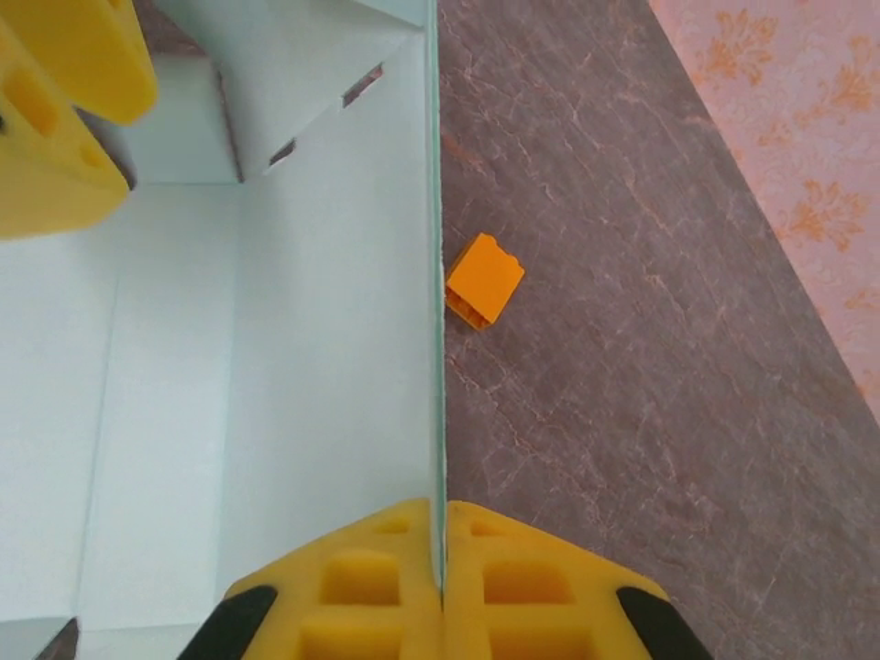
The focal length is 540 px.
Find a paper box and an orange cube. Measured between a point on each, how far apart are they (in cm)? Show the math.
Paper box: at (277, 345), depth: about 15.9 cm
Orange cube: at (484, 282), depth: about 27.0 cm
Difference in the image plane: about 7.5 cm
Depth difference = 27.0 - 15.9 = 11.1 cm
Total distance = sqrt(difference in the image plane^2 + depth difference^2) = sqrt(7.5^2 + 11.1^2) = 13.4 cm
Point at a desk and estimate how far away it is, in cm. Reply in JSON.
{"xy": [619, 345], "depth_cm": 32.2}
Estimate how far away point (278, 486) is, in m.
0.146
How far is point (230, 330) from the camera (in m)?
0.185
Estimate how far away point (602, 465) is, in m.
0.296
